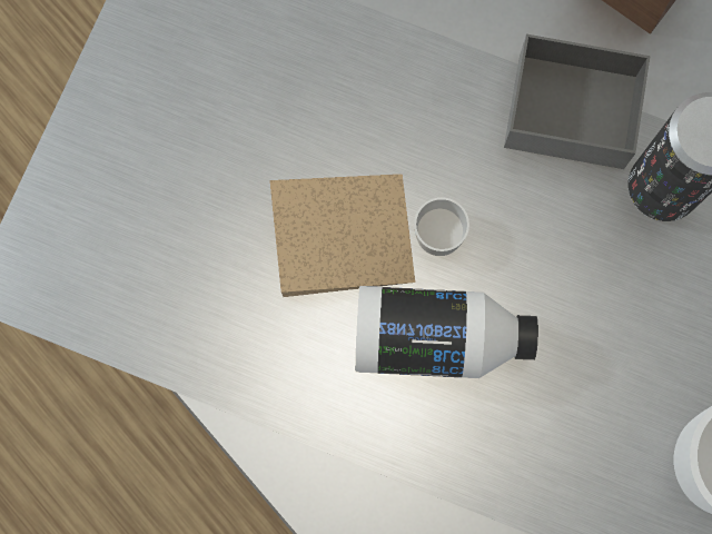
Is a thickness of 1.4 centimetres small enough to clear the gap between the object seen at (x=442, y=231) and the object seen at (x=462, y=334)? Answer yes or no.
Yes
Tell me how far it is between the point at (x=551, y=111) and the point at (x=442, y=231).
Roughly 12.1 centimetres
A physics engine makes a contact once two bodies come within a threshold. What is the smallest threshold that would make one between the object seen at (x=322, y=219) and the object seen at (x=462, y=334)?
Roughly 0.9 centimetres
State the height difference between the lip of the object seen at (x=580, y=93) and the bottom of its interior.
Roughly 3.9 centimetres
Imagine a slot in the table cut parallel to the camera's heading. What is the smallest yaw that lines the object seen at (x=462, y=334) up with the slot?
Roughly 82 degrees
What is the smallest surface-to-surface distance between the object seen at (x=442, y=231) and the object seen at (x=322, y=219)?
Roughly 0.5 centimetres
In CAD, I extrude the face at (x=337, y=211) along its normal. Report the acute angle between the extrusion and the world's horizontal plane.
Roughly 77 degrees
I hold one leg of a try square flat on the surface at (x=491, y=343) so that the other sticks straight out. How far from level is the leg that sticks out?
Roughly 51 degrees
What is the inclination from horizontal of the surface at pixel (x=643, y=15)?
Roughly 90 degrees
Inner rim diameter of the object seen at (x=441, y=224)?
Roughly 3.5 centimetres
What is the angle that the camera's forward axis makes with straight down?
Roughly 11 degrees
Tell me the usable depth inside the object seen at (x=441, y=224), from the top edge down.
Roughly 2.1 centimetres
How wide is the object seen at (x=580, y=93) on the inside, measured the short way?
Roughly 6.8 centimetres
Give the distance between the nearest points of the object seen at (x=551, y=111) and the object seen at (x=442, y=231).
Roughly 6.0 centimetres
